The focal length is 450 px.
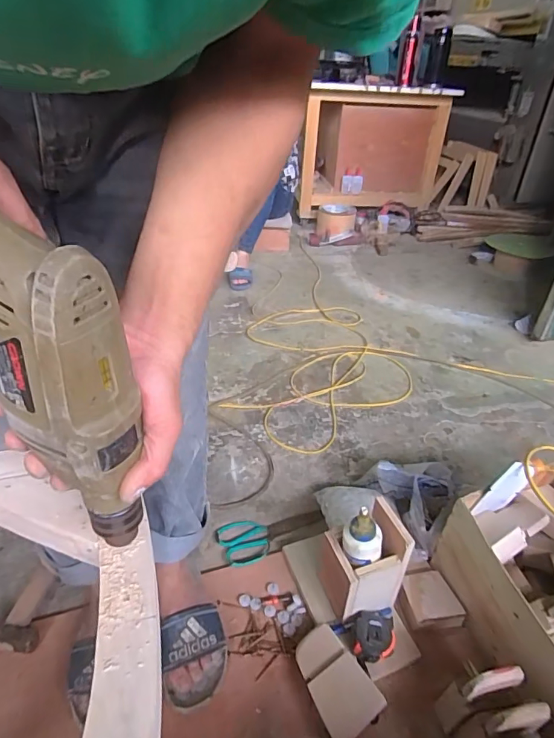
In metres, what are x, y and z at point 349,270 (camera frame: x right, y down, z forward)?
(0.339, -0.460, 2.114)

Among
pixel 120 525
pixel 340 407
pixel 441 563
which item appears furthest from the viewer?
pixel 340 407

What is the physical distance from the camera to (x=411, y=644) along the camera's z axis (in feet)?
2.46

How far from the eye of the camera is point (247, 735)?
2.134ft

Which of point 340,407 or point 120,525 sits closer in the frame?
point 120,525

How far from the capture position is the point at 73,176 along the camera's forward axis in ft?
1.30

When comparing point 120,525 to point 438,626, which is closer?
point 120,525

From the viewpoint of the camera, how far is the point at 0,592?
0.83 meters

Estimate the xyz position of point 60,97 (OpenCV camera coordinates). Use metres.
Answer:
(-0.163, -0.204, 0.341)

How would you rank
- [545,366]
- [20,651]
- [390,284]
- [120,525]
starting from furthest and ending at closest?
1. [390,284]
2. [545,366]
3. [20,651]
4. [120,525]

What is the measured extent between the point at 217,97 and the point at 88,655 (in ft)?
2.56

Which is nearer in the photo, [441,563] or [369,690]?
[369,690]

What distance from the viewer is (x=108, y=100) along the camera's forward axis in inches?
14.28

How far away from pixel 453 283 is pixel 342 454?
4.188ft

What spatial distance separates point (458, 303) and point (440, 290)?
0.406 ft

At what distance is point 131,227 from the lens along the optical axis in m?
0.43

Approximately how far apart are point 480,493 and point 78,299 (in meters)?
0.74

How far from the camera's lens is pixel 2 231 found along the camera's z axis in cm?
24.1

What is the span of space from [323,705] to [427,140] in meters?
2.69

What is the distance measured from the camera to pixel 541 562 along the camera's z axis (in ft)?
2.45

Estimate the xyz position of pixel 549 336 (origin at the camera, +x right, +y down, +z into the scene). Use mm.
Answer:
(962, -114, 1600)

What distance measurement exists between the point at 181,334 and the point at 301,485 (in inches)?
31.31

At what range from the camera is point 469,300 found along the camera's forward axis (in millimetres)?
1928
